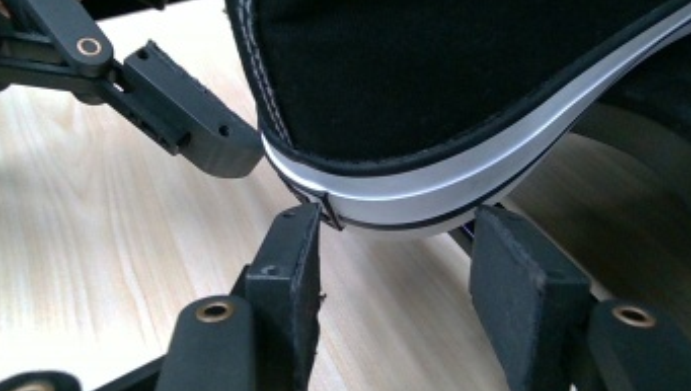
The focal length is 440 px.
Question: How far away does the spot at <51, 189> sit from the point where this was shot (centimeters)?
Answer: 26.3 centimeters

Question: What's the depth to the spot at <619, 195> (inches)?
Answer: 9.7 inches

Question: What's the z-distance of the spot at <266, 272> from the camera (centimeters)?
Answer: 7.2 centimeters

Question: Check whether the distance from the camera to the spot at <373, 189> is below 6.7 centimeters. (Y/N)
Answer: N

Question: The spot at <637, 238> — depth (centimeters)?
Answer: 22.6 centimeters

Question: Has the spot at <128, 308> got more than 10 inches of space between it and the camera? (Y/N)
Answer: N

